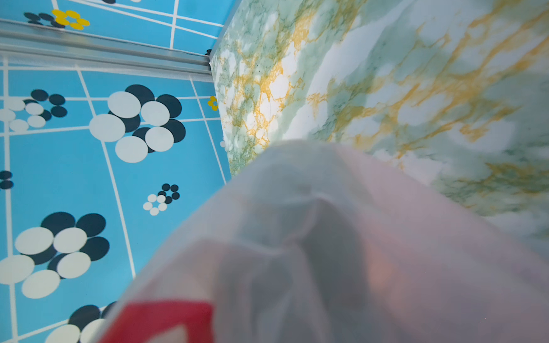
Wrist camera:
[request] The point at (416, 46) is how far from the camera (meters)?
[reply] It's roughly 0.119 m from the lens.
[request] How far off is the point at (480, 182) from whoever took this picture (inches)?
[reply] 4.0 in from the camera.
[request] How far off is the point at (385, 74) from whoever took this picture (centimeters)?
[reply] About 13.8 cm.
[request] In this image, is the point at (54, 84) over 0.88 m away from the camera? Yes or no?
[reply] No
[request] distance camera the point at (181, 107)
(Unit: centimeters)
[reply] I'd say 46.7 cm.
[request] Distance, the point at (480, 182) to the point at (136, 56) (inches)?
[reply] Just about 20.5 in.
